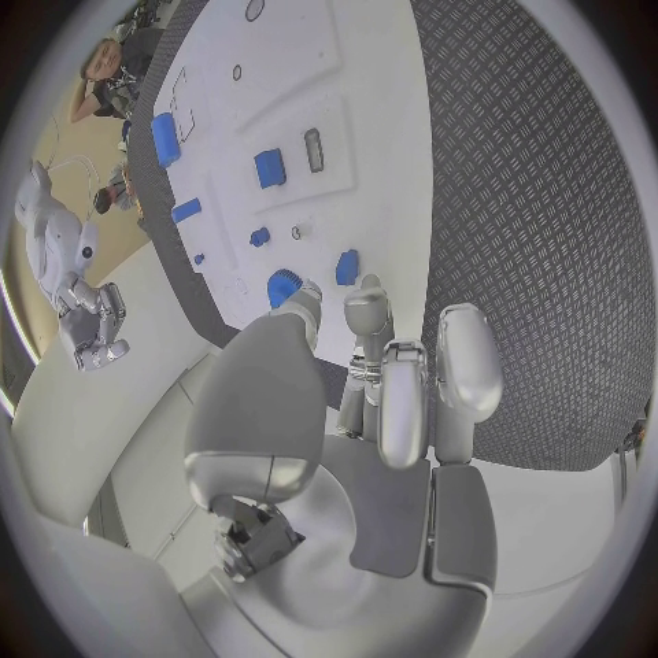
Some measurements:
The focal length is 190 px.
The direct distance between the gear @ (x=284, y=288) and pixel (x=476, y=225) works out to 6.7 in.
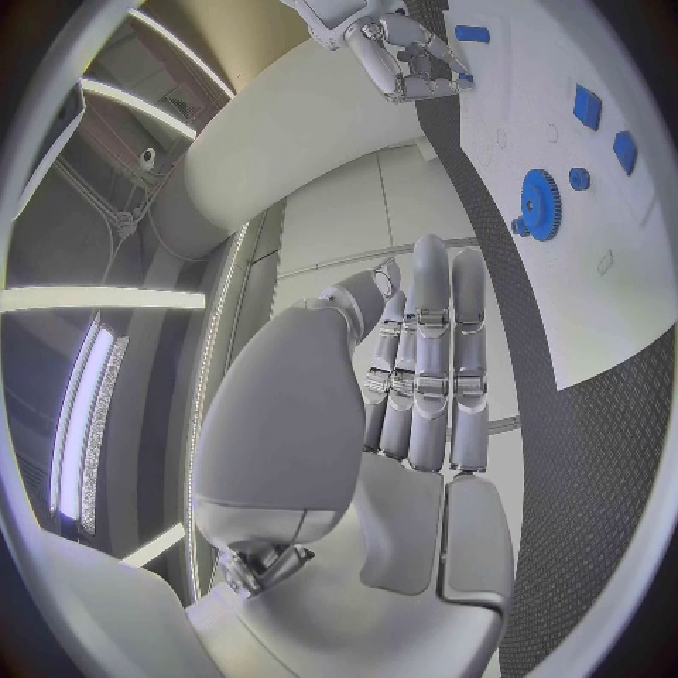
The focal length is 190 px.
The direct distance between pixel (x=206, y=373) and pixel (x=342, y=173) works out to 69.7 in.
